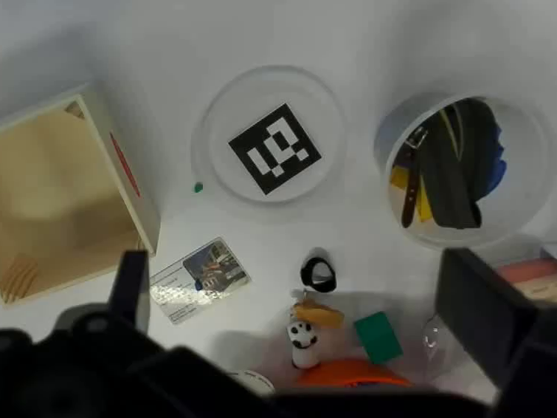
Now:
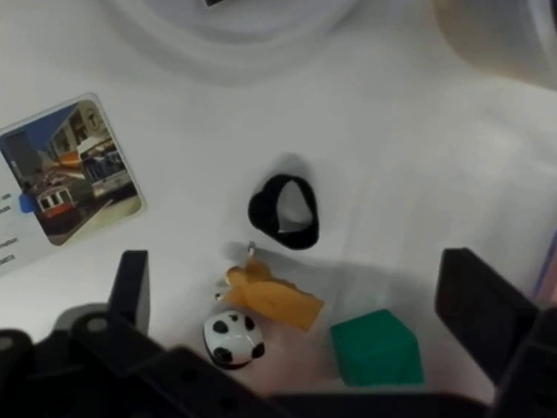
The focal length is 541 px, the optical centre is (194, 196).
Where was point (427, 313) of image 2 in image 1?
[408, 311]
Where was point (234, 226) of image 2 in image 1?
[294, 283]
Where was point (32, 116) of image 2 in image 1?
[195, 250]
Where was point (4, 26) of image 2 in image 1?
[178, 218]
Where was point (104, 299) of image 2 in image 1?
[238, 321]
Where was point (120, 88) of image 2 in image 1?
[231, 233]
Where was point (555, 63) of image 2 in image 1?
[403, 234]
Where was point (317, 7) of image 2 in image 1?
[317, 184]
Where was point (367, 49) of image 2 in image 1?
[346, 196]
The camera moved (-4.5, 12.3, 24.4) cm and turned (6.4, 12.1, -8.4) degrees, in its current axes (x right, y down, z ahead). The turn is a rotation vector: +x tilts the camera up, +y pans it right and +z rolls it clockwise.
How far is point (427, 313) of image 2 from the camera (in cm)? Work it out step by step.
Match in image 1: (408, 311)
Lens distortion: small
With the camera's turn undone = (408, 311) rotated by (-6.4, -12.1, 8.4) degrees = (267, 389)
Parallax in x = 267 − 427 = -160 px
Pixels from centre = 267 − 194 = 73 px
Depth = (focal length × move right − pixels from centre × move ahead) / parallax = (541 × (-4.5) − 73 × 24.4) / (-160) = (-2434.5 − 1781.2) / (-160) = -4215.7 / (-160) = 26.3 cm
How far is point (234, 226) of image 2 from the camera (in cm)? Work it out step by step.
Match in image 1: (294, 283)
Lens distortion: small
With the camera's turn undone = (294, 283) rotated by (-6.4, -12.1, 8.4) degrees = (162, 350)
Parallax in y = 350 − 226 = 124 px
Pixels from centre = 350 − 196 = 154 px
Depth = (focal length × move down − pixels from centre × move ahead) / parallax = (541 × 12.3 − 154 × 24.4) / 124 = (6654.3 − 3757.6) / 124 = 2896.7 / 124 = 23.4 cm
